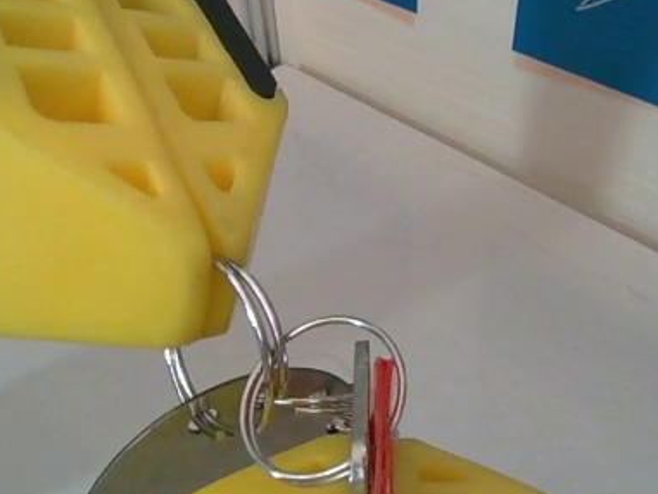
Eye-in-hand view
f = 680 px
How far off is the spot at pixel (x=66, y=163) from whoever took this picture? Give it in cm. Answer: 7.7
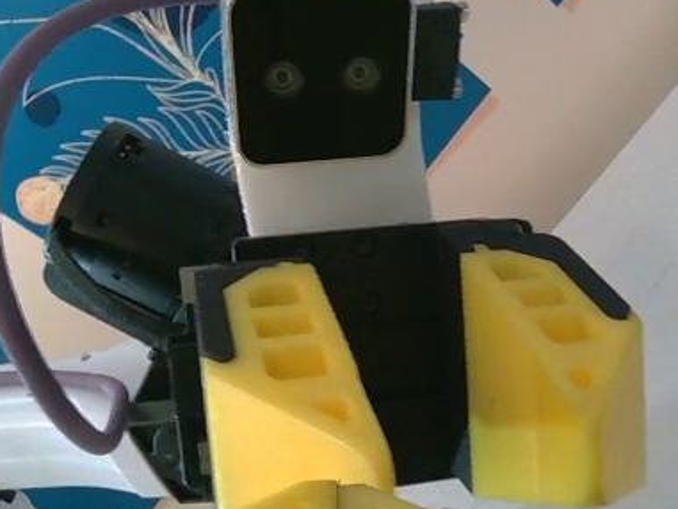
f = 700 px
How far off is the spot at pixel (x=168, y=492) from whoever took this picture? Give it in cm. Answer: 30.9
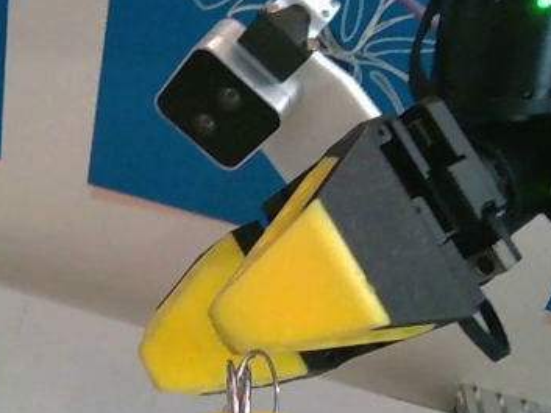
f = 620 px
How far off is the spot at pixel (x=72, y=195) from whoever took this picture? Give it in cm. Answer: 72.1
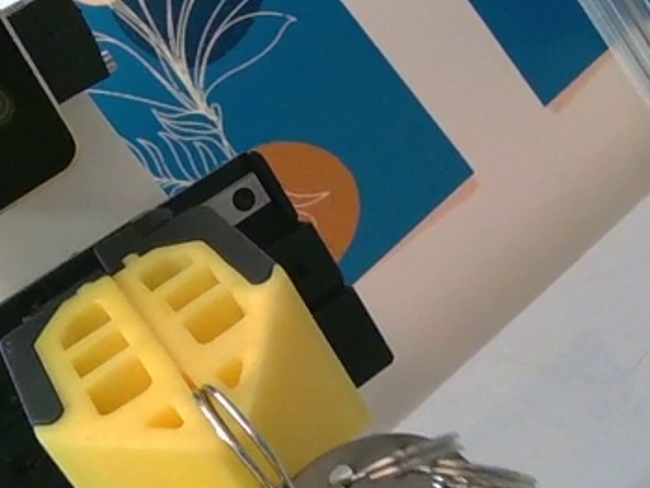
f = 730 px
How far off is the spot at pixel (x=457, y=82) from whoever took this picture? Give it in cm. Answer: 80.9
